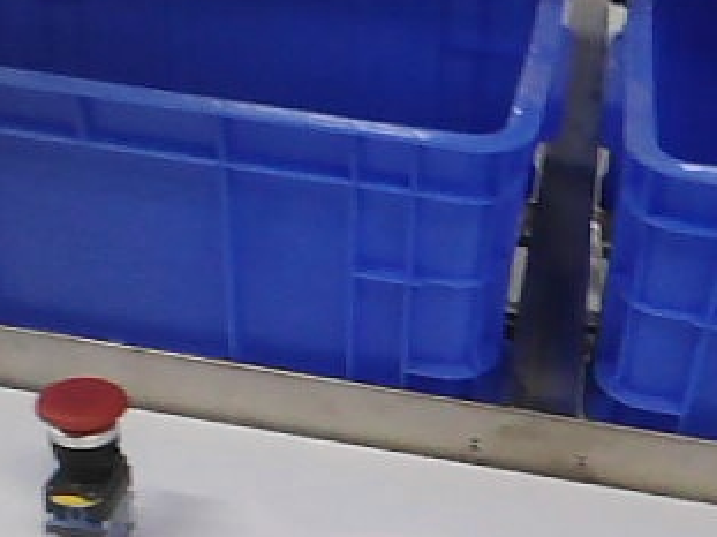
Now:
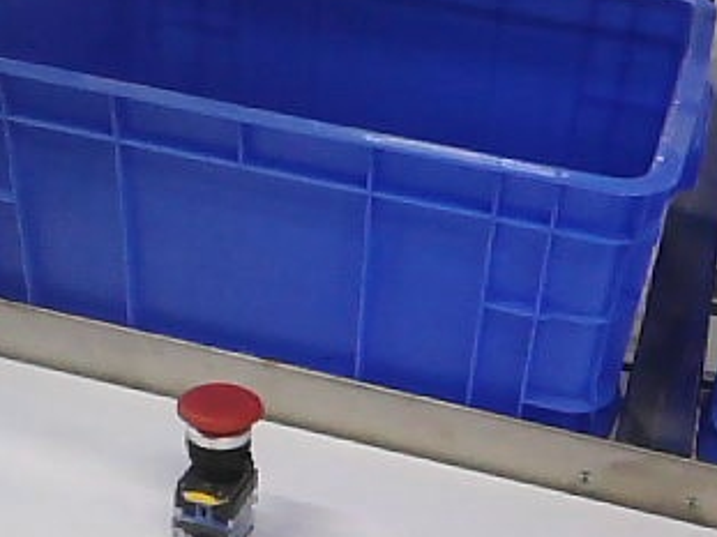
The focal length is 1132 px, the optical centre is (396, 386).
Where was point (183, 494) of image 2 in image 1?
[52, 498]
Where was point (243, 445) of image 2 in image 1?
[111, 442]
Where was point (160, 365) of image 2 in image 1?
[24, 359]
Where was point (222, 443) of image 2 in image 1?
[88, 441]
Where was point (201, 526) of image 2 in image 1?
[75, 529]
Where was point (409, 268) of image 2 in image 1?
[275, 242]
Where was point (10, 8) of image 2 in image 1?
out of view
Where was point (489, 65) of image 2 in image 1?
[349, 19]
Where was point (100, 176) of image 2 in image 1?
out of view
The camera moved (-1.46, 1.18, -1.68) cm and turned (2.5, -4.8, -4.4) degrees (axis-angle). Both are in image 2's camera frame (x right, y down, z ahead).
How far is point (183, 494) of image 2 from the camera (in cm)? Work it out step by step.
In image 1: (52, 498)
Lens distortion: small
Corrected for the turn = (52, 498) rotated by (-2.5, 4.8, 4.4) degrees = (143, 522)
Parallax in x = 143 − 183 = -40 px
Pixels from centre = 143 − 396 = -253 px
Depth = (focal length × move right − pixels from centre × move ahead) ÷ parallax = (1132 × (-1.46) − (-253) × (-1.68)) ÷ (-40) = (-1652.72 − 425.04) ÷ (-40) = -2077.76 ÷ (-40) = 51.9 cm
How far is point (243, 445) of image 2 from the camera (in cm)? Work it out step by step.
In image 1: (111, 442)
Lens distortion: small
Corrected for the turn = (111, 442) rotated by (-2.5, 4.8, 4.4) degrees = (204, 472)
Parallax in x = 204 − 243 = -39 px
Pixels from centre = 204 − 396 = -192 px
Depth = (focal length × move right − pixels from centre × move ahead) ÷ parallax = (1132 × (-1.46) − (-192) × (-1.68)) ÷ (-39) = (-1652.72 − 322.56) ÷ (-39) = -1975.28 ÷ (-39) = 50.6 cm
